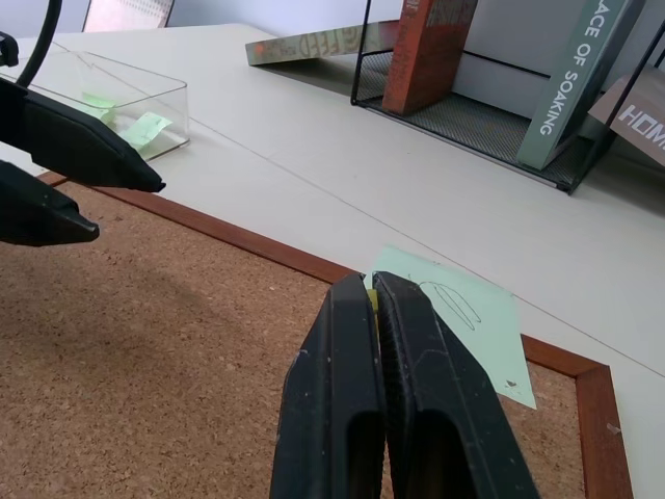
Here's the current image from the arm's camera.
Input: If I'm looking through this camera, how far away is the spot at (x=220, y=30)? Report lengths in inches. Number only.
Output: 29.9
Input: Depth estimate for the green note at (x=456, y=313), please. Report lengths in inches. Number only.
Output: 9.3
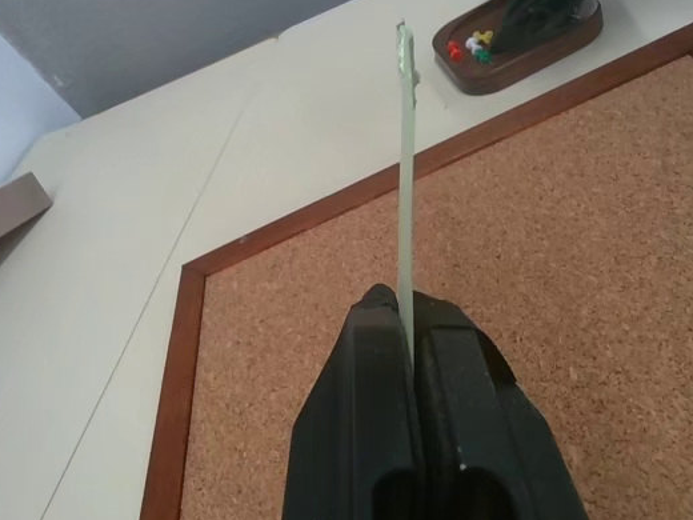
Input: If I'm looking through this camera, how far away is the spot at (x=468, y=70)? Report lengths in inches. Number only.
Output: 12.1
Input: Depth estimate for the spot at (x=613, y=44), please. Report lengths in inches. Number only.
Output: 10.9
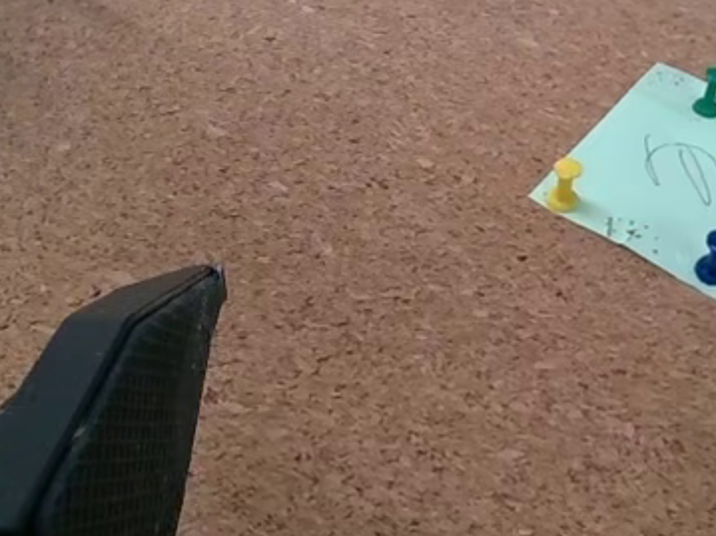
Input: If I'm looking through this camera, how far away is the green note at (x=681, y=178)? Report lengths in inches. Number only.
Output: 7.3
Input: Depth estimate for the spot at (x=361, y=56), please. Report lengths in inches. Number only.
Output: 8.5
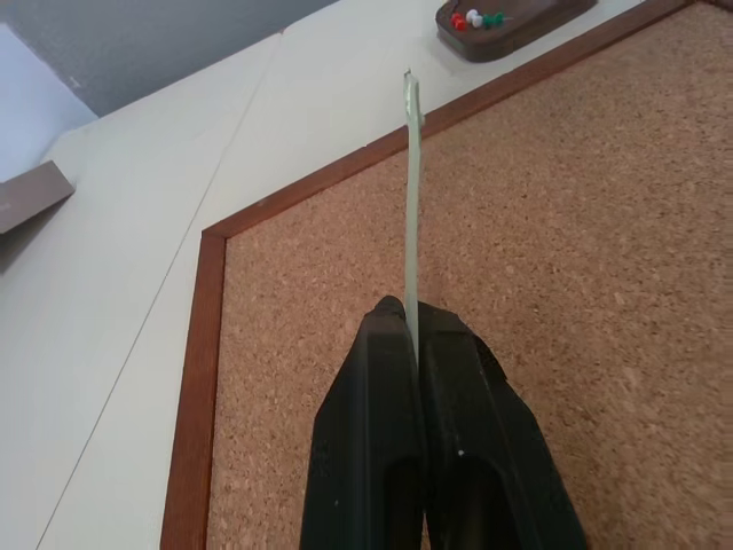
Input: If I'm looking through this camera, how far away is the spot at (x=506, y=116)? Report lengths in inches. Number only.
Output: 8.3
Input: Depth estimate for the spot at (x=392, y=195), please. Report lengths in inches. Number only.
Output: 8.4
